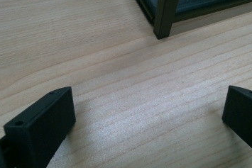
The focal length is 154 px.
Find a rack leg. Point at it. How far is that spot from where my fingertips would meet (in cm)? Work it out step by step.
Where the fingertips would meet: pixel (146, 91), depth ≈ 11.2 cm
Rack leg: pixel (164, 17), depth ≈ 8.9 cm
Ahead = object depth − fingertip depth = 8.9 − 11.2 = -2.3 cm
Right of the fingertips ≈ 0.9 cm
Down from the fingertips ≈ -4.5 cm
Straight-line distance = √(ahead² + right² + down²) = √((-2.3)² + 0.9² + (-4.5)²) = 5.1 cm
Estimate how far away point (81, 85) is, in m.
0.090
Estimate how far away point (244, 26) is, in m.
0.111
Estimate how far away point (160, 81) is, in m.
0.091
